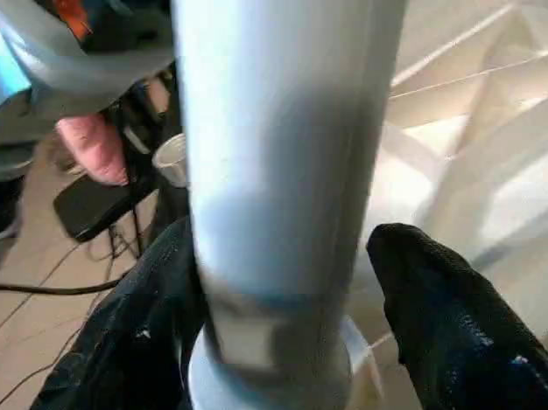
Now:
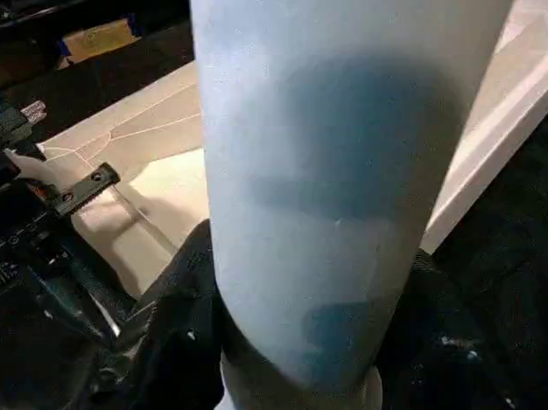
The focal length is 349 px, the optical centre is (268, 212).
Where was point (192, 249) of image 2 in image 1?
on the gripper
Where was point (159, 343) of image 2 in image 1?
on the gripper
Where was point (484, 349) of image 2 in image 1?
on the gripper
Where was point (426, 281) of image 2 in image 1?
on the gripper
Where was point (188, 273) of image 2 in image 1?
on the gripper
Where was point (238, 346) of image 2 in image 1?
on the gripper
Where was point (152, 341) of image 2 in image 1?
on the gripper
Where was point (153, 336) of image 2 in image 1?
on the gripper
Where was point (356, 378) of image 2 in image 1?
on the gripper
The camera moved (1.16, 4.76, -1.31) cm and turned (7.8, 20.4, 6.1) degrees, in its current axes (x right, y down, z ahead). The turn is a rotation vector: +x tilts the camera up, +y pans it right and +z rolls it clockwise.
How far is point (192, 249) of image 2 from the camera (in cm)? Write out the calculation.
Same point in image 1: it moves with the camera, so can't triangulate
Estimated depth ≈ 8.0 cm
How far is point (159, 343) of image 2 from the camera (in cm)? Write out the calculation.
Same point in image 1: it moves with the camera, so can't triangulate
Estimated depth ≈ 6.0 cm
